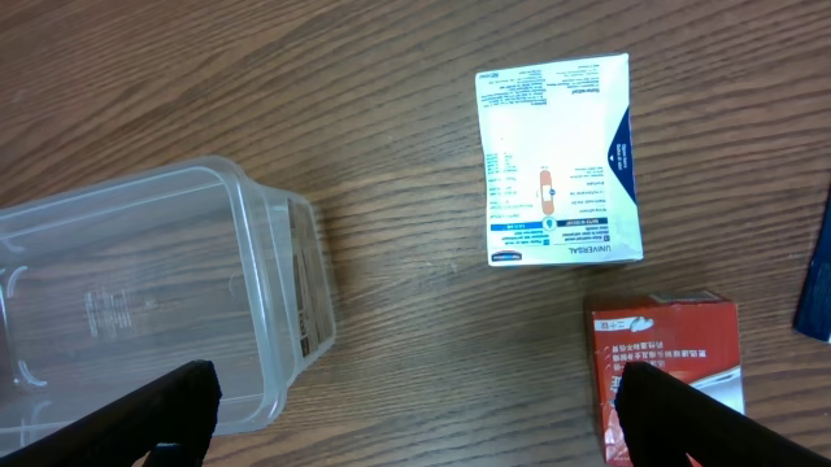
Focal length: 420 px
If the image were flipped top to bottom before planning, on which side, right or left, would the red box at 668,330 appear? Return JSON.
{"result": "right"}
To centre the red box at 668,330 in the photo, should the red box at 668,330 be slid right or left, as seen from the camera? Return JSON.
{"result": "left"}
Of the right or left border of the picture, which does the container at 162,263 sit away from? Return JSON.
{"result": "right"}
